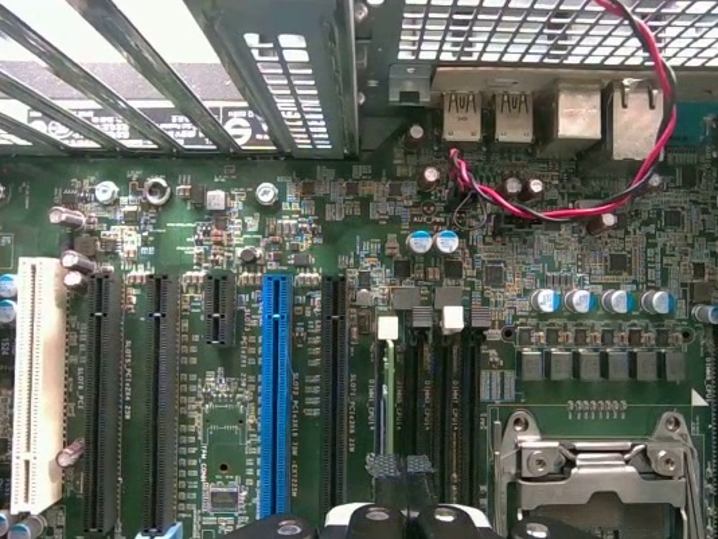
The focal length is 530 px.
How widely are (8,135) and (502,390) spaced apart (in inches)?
7.38

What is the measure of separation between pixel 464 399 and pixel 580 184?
9.0cm

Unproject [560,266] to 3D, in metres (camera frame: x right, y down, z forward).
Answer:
(0.074, -0.001, 0.192)

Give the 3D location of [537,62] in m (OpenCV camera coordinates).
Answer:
(0.054, -0.062, 0.158)

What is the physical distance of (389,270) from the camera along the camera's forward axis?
19.3 centimetres

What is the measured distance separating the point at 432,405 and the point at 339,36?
131mm

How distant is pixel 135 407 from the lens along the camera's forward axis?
191 millimetres

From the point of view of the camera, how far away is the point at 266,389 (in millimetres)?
184

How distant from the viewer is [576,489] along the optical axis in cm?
18.1

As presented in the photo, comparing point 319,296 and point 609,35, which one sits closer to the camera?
point 609,35

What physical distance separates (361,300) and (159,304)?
2.77 inches

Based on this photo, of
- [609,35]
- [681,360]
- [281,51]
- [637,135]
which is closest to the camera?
[281,51]

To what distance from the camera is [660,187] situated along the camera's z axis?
191 mm

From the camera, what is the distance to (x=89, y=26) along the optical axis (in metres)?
0.103

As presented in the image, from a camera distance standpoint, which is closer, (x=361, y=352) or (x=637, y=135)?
(x=637, y=135)

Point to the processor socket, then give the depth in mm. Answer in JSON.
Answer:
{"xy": [604, 463], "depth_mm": 183}

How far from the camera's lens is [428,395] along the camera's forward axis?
0.189m

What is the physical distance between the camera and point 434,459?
0.612ft
